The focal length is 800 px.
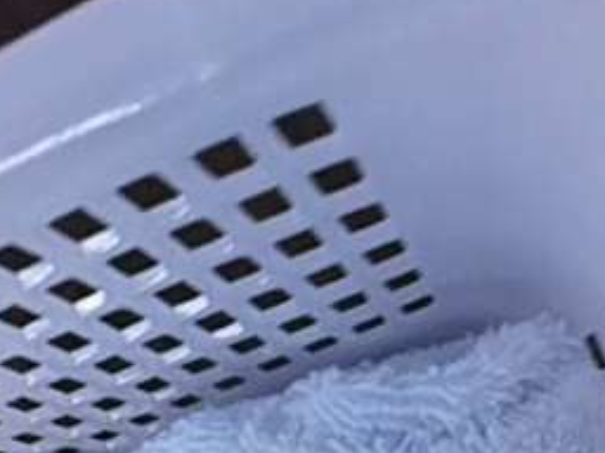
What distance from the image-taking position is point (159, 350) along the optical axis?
0.126 meters

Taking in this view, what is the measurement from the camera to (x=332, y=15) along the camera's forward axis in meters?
0.082

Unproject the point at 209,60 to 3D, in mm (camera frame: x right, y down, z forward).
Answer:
(-10, -17, 83)

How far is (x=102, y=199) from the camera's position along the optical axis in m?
0.091

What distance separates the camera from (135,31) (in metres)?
0.085

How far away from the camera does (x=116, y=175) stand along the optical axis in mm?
89

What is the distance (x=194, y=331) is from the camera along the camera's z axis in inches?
4.84

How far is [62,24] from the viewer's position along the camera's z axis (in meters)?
0.086

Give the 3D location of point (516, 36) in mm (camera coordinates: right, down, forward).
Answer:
(23, -21, 85)

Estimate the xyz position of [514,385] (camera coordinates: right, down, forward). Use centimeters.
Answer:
(3.0, 2.3, 11.2)

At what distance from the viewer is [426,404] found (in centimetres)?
11.2

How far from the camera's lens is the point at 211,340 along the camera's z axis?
127 millimetres
